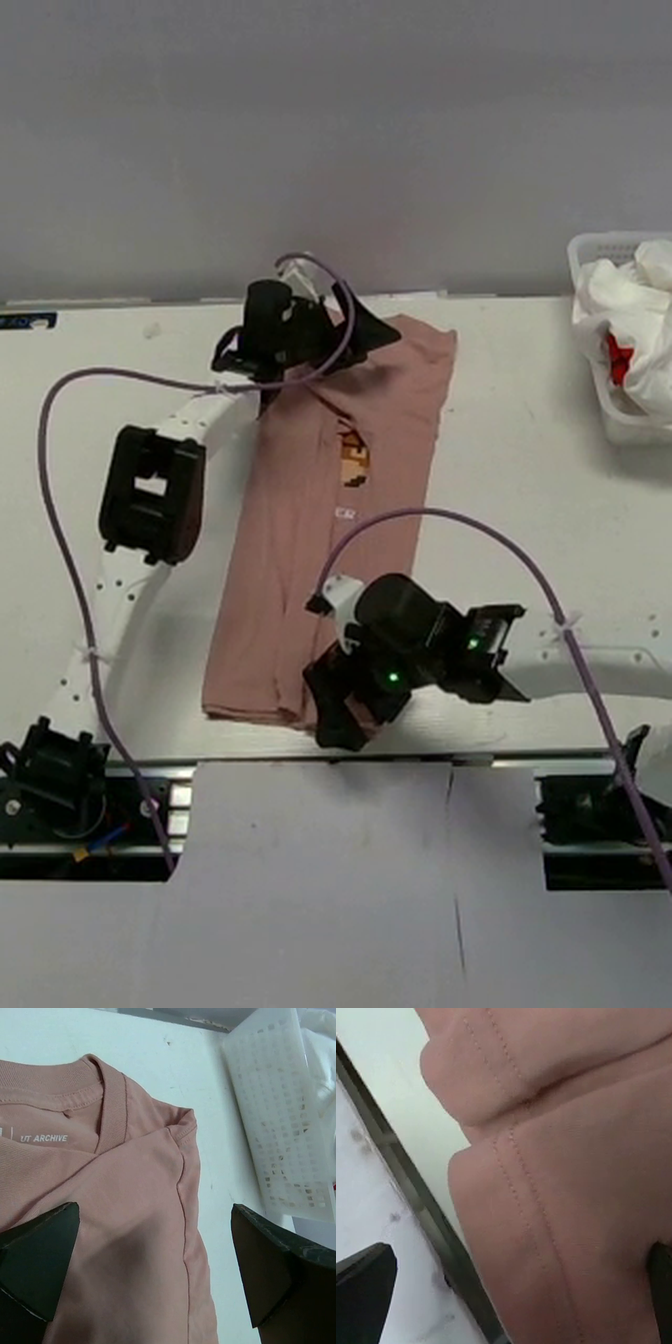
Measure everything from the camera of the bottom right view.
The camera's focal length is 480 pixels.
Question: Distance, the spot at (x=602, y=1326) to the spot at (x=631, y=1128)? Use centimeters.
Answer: ~6.3 centimeters

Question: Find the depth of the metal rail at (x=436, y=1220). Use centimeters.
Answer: ~19.1 centimeters

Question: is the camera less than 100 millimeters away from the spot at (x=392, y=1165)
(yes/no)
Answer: no

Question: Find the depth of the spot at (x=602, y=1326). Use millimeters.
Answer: ~147 millimeters

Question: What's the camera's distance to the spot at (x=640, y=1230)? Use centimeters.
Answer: ~13.7 centimeters

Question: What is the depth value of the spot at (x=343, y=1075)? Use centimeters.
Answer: ~19.6 centimeters

